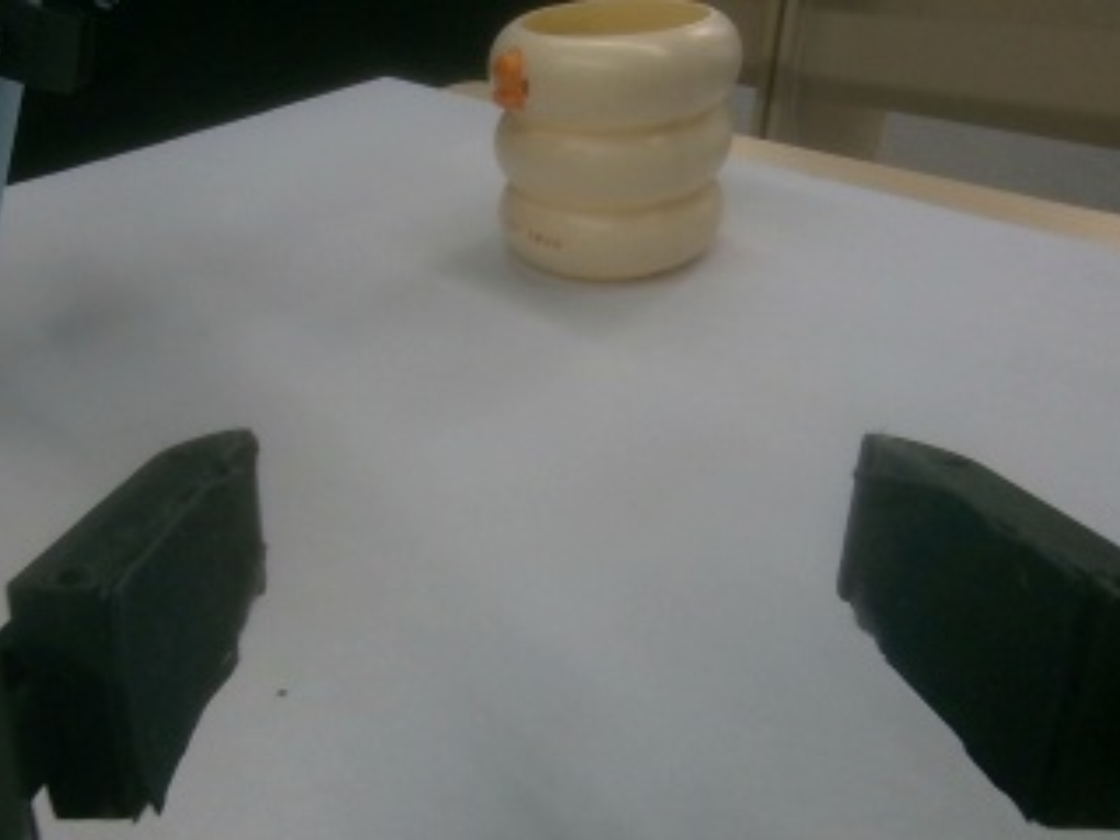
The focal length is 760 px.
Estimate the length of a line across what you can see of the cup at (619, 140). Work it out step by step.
True size ≈ 9.8 cm
Edges: (495, 140), (729, 140)
Apparent size = 729 - 495 = 234 px
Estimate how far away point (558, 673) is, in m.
0.19
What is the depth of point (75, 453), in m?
0.27
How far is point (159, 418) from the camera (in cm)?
28.1
